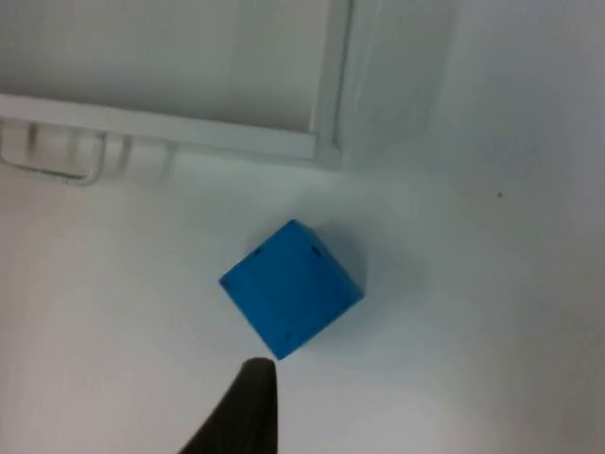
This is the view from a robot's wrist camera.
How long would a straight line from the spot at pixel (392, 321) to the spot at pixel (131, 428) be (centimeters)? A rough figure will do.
16 centimeters
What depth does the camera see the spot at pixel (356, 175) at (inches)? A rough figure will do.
13 inches
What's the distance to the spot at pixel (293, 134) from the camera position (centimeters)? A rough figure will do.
25 centimeters
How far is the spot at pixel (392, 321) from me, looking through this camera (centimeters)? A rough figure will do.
31 centimeters
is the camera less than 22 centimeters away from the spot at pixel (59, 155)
no
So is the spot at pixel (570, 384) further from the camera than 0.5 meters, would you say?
no
